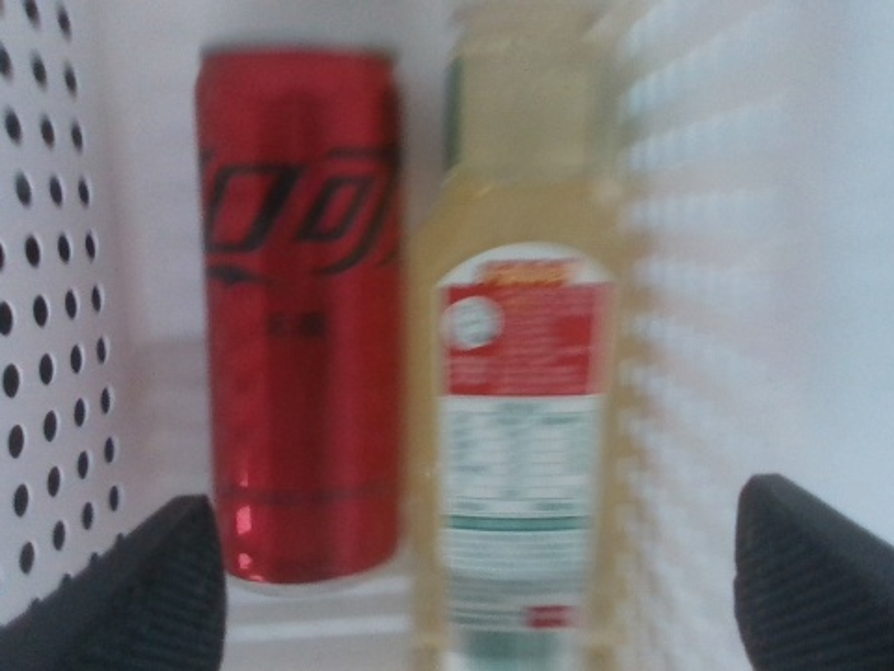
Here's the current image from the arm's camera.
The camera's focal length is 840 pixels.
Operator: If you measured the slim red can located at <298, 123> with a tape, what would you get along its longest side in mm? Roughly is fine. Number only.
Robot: 133
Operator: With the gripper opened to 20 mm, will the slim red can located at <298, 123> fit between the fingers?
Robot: No.
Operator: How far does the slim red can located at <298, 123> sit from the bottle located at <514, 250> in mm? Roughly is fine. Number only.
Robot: 60
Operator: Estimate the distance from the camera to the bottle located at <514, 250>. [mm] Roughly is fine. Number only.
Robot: 202
